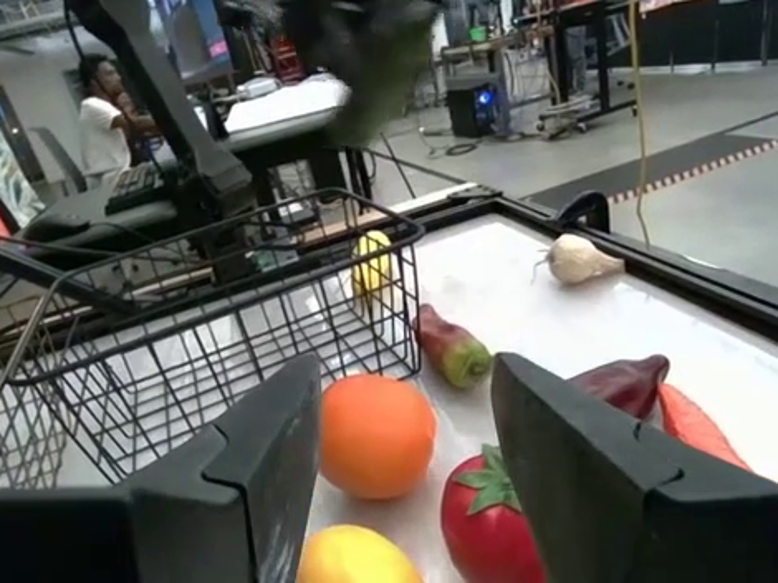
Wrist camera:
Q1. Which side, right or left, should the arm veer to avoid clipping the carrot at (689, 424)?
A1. Left.

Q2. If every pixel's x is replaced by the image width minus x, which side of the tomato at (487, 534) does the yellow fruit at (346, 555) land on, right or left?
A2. Right.

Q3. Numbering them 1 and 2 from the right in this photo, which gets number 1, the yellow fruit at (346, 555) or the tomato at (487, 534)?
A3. The tomato.

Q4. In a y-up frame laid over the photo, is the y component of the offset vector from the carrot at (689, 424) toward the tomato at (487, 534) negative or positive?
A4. Negative.

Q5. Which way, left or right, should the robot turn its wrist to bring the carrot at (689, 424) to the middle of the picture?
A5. Right.

